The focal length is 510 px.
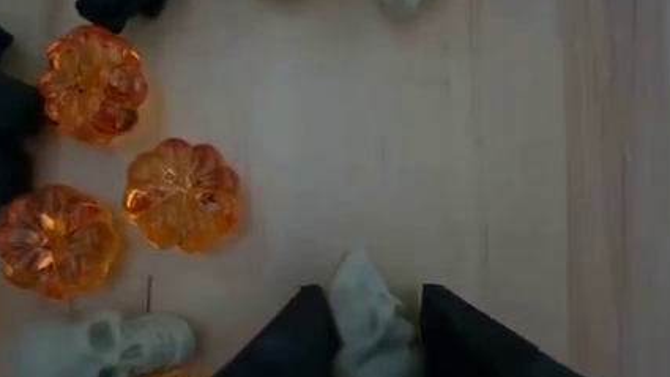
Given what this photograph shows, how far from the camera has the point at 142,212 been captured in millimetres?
99

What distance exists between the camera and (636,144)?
122 mm

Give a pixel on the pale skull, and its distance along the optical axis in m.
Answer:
(364, 330), 0.096 m

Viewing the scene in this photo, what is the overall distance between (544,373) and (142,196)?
0.077 meters

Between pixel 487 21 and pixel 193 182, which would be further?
pixel 487 21

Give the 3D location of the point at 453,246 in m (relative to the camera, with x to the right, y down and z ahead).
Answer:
(0.026, 0.013, 0.116)

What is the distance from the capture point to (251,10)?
0.119 metres

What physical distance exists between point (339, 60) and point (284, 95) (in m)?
0.015

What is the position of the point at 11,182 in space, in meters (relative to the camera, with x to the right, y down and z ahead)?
(-0.066, -0.001, 0.103)

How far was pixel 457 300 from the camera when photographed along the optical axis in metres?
0.097

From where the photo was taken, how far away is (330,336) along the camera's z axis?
0.095 m

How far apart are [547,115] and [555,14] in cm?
2.4

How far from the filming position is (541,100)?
4.80 inches

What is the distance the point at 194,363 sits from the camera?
107mm

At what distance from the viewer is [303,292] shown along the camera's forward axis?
101 mm

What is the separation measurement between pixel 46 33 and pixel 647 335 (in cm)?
15.1
